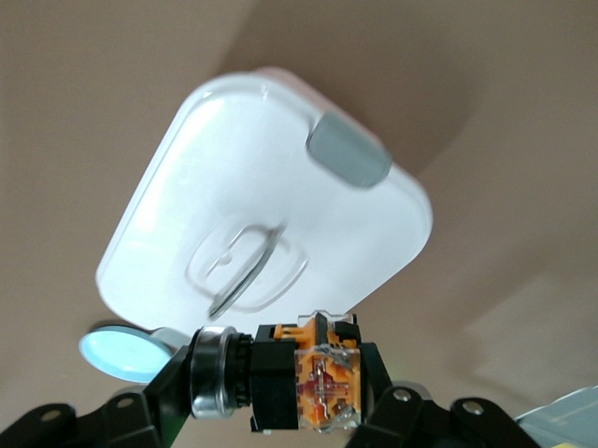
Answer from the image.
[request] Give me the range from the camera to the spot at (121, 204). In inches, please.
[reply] 20.0 inches
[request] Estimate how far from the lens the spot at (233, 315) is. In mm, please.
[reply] 395 millimeters
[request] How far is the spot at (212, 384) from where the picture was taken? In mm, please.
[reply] 131 millimeters
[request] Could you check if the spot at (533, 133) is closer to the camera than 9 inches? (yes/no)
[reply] no
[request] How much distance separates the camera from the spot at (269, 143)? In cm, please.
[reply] 26.6 centimeters
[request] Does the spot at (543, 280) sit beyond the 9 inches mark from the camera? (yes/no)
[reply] yes
